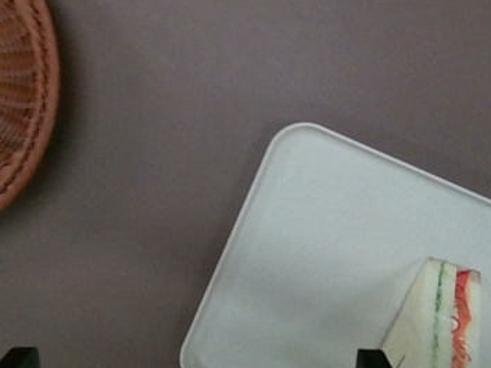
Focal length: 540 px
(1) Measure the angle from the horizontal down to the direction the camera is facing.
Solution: 84 deg.
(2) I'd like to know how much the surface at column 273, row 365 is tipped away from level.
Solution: 0 deg.
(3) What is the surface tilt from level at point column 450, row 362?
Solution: 47 deg.
